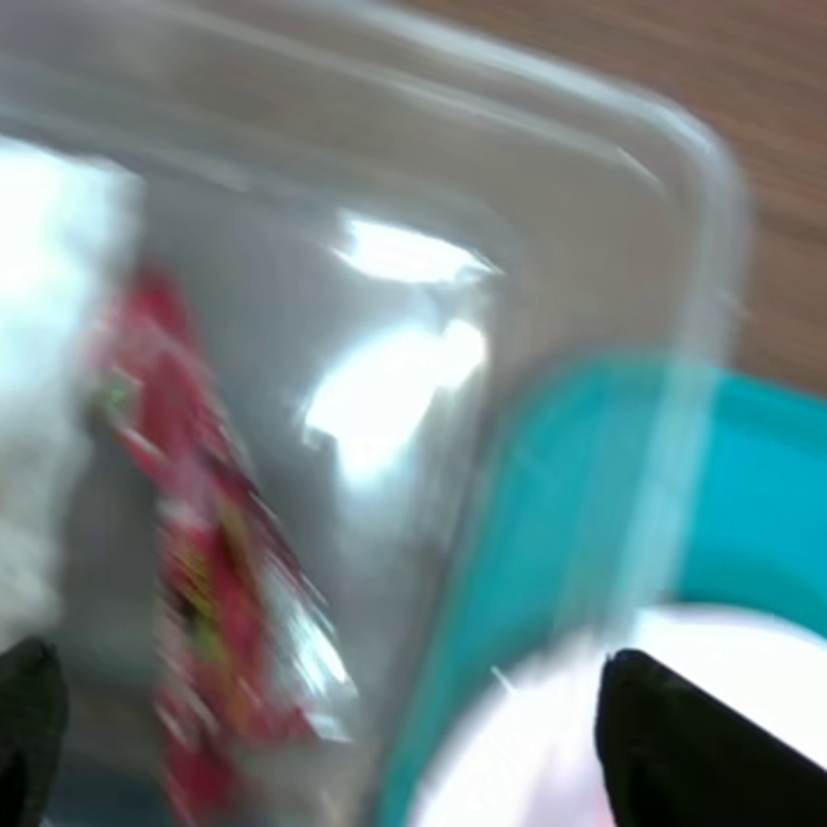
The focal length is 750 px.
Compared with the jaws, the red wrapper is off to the left.
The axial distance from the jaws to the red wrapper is 7.7 cm.
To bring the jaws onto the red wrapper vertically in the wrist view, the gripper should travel 8.2 cm down.
